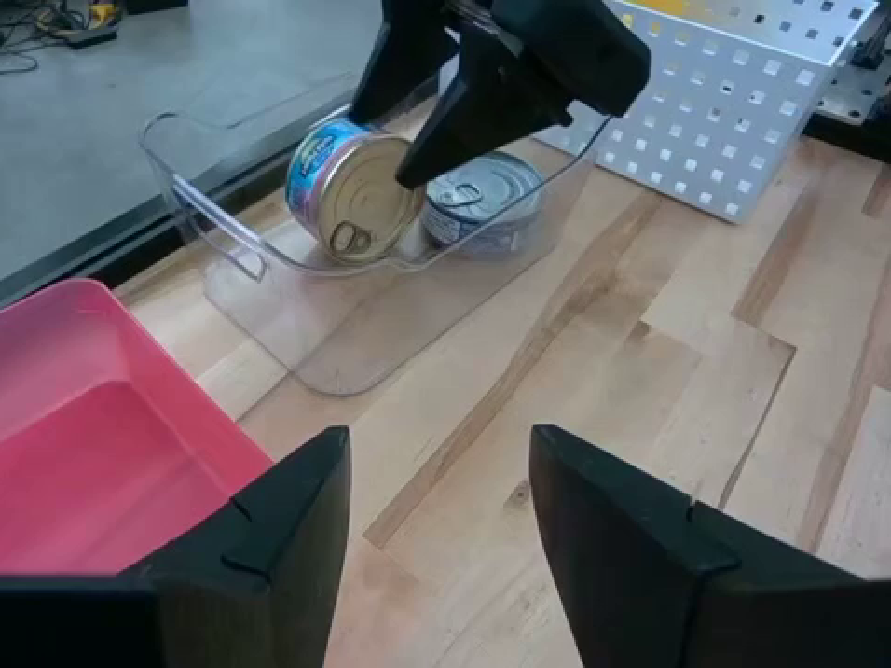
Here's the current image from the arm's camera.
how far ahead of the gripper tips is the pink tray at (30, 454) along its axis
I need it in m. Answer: about 0.171 meters
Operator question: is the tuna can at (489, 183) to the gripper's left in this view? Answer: no
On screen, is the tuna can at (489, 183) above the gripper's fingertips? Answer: yes
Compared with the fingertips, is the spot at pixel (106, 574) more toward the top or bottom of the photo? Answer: bottom
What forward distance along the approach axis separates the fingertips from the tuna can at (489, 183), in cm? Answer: about 32.8 centimeters
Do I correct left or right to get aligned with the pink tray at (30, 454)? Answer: left
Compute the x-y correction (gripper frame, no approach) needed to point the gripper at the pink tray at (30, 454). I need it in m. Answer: left 0.194 meters, down 0.104 meters
